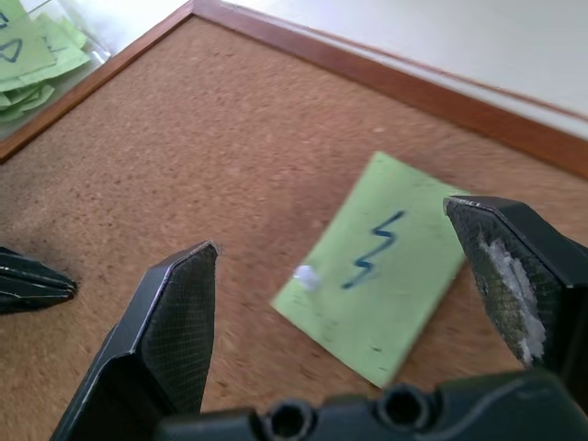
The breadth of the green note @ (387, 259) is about 2.1 inches.
